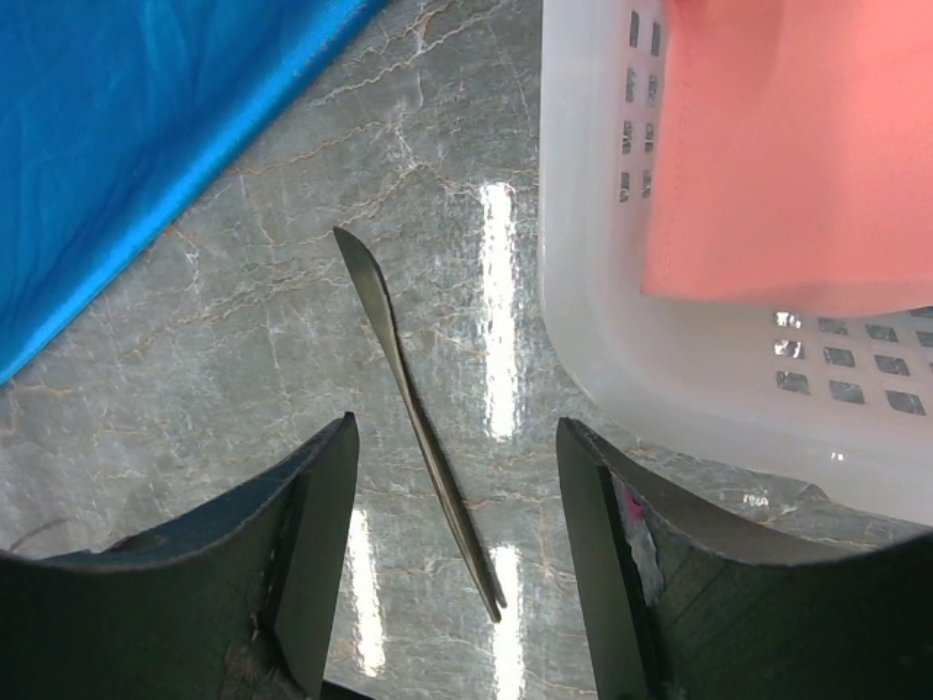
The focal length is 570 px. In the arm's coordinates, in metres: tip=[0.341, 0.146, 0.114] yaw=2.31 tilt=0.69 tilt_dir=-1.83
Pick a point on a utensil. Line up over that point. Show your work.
Utensil: pixel (368, 277)
Spot straight below the gripper: (556, 334)
Offset right in the picture ≈ -0.090 m
Offset up in the picture ≈ 0.018 m
Picture right, in the arm's axes = (cos(yaw), sin(yaw)) = (cos(2.31), sin(2.31)) = (-0.674, 0.739)
Picture up, in the arm's axes = (-sin(yaw), cos(yaw)) = (-0.739, -0.674)
Move = offset right * picture right + offset up * picture up = -0.090 * (-0.674, 0.739) + 0.018 * (-0.739, -0.674) = (0.047, -0.079) m
Target = tip + move = (0.341, 0.146) + (0.047, -0.079) = (0.388, 0.067) m
Distance to move = sqrt(0.047^2 + (-0.079)^2) = 0.092 m
Already lined up (within 0.02 m)? 0.092 >= 0.02, so no
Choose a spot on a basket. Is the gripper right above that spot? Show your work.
Basket: pixel (814, 400)
Spot straight below the gripper: (556, 334)
Offset right in the picture ≈ 0.080 m
Offset up in the picture ≈ 0.019 m, after correcting for the viewing angle (in raw pixels, the point is below the landing spot)
Picture right, in the arm's axes = (cos(yaw), sin(yaw)) = (cos(2.31), sin(2.31)) = (-0.674, 0.739)
Picture up, in the arm's axes = (-sin(yaw), cos(yaw)) = (-0.739, -0.674)
Move = offset right * picture right + offset up * picture up = 0.080 * (-0.674, 0.739) + 0.019 * (-0.739, -0.674) = (-0.068, 0.046) m
Target = tip + move = (0.341, 0.146) + (-0.068, 0.046) = (0.273, 0.192) m
Distance to move = sqrt((-0.068)^2 + 0.046^2) = 0.082 m
Lined up (within 0.02 m)? 0.082 >= 0.02, so no
